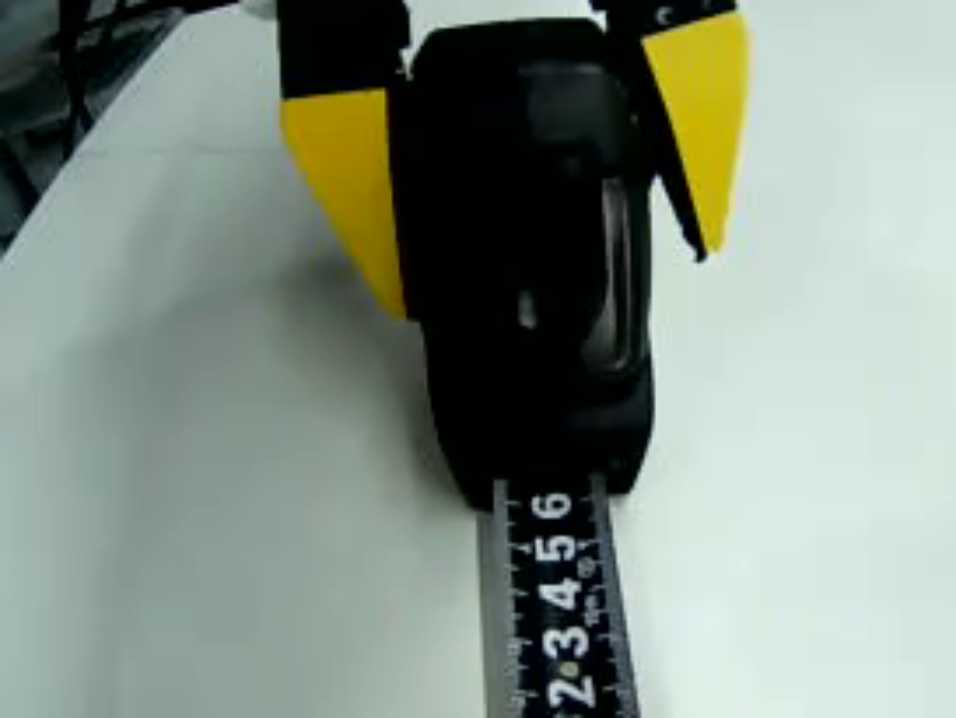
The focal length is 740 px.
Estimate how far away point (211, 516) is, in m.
0.159
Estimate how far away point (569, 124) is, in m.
0.116
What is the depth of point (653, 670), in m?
0.135
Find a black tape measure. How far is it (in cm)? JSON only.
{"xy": [576, 712], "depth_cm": 12.1}
